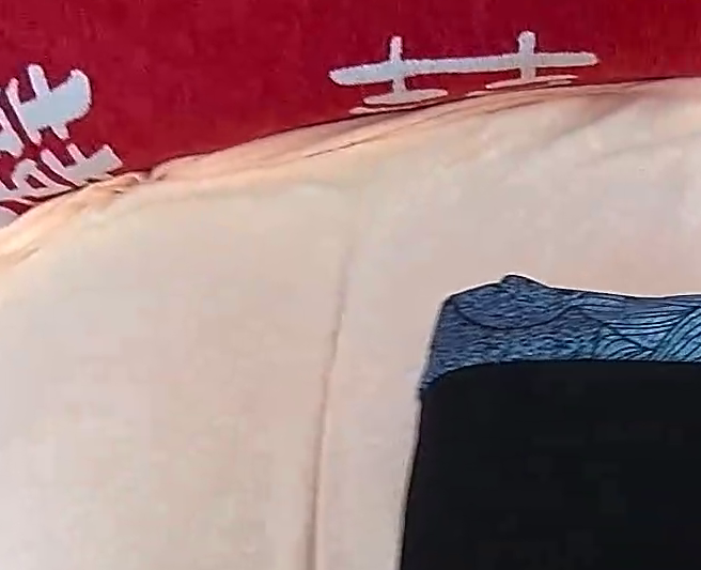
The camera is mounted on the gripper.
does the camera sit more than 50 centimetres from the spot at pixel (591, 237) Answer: No
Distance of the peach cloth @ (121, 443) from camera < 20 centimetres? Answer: No
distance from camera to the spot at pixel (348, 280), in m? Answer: I'd estimate 0.384 metres.
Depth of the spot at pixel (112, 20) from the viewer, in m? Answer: Looks like 0.386 metres.
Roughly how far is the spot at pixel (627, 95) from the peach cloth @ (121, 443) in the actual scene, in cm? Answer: 37.2 centimetres or so.
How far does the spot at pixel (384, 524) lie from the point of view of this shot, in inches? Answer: About 12.1 inches from the camera.
